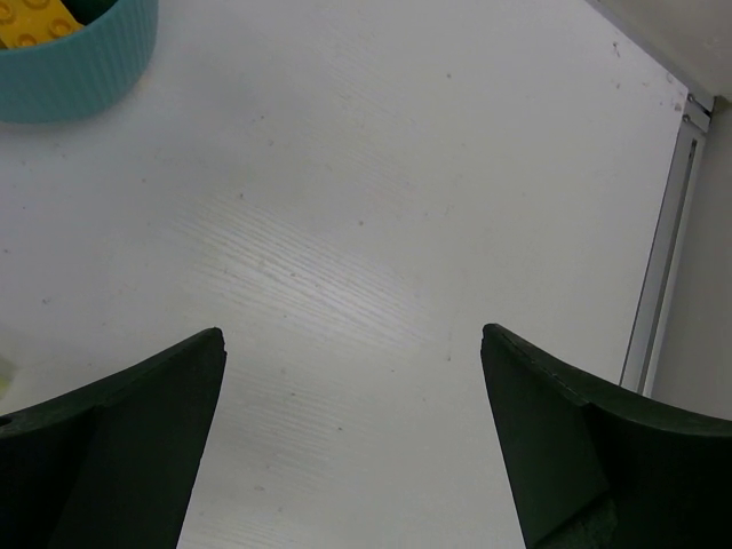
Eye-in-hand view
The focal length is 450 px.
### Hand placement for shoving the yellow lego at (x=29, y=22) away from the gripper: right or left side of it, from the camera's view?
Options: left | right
right

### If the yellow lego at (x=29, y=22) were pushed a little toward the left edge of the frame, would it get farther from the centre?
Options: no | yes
yes

